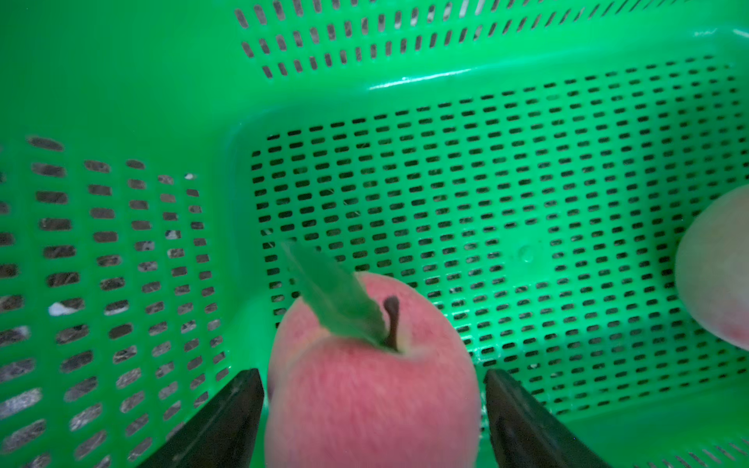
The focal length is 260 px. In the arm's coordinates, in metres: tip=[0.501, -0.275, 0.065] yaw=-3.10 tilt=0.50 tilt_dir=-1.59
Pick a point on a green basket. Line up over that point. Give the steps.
Green basket: at (497, 150)
Going straight down, the gripper lands at: (372, 381)
Error right in the picture ≈ 0.071 m
Error up in the picture ≈ 0.094 m
Picture right, in the arm's axes = (cos(yaw), sin(yaw)) = (cos(-3.10), sin(-3.10)) = (-0.999, -0.042)
Picture up, in the arm's axes = (-sin(yaw), cos(yaw)) = (0.042, -0.999)
Move = error right × picture right + error up × picture up = 0.071 × (-0.999, -0.042) + 0.094 × (0.042, -0.999) = (-0.067, -0.097) m
Goal = tip + move = (0.501, -0.275) + (-0.067, -0.097) = (0.434, -0.372) m
Length of the move = √((-0.067)² + (-0.097)²) = 0.118 m
Lined up before moving (within 0.02 m)? 0.118 ≥ 0.02, so no
